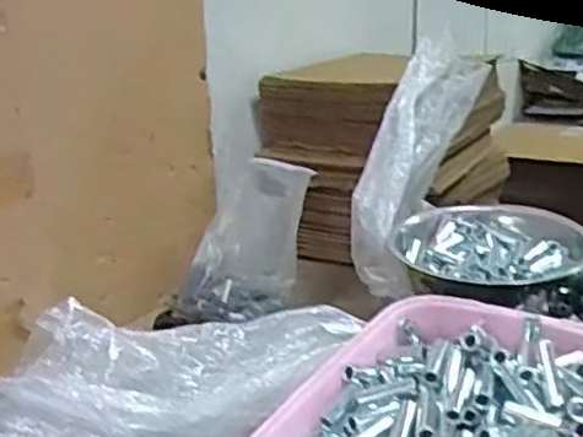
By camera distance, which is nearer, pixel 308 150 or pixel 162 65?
pixel 162 65

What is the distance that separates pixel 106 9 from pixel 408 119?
46.5 cm

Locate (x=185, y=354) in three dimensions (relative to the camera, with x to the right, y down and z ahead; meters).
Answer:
(-0.100, 0.128, 0.737)

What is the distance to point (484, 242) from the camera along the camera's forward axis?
3.455ft

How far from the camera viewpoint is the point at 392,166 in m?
1.068

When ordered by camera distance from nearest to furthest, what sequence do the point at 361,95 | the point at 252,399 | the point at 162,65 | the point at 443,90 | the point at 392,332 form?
the point at 252,399
the point at 392,332
the point at 443,90
the point at 162,65
the point at 361,95

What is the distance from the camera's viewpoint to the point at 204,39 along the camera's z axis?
4.256 ft

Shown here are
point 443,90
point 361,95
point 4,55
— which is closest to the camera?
point 4,55

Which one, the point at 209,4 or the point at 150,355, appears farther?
the point at 209,4

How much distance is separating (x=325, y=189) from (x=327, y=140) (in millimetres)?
88

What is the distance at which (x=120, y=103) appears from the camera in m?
1.161

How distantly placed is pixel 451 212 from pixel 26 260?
0.596 meters

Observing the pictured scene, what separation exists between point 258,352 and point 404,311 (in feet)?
0.506

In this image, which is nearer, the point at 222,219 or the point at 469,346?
the point at 469,346

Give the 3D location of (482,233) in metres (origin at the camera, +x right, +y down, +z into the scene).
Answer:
(0.267, 0.021, 1.078)

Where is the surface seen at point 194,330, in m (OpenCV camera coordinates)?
(-0.096, 0.111, 0.773)

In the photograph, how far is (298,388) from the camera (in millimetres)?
667

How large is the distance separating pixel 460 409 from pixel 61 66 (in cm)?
73.6

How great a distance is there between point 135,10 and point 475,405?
2.698 ft

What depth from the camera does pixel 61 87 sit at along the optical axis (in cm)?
107.0

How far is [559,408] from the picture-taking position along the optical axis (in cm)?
60.1

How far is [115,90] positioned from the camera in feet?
3.775

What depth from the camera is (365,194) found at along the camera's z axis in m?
1.052
